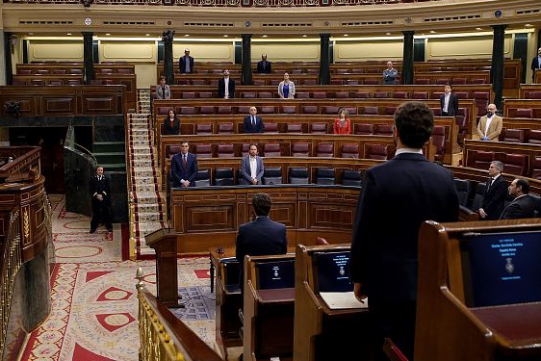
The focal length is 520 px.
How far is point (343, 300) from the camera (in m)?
2.168
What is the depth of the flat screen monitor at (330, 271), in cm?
255.3
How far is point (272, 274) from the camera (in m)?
3.674
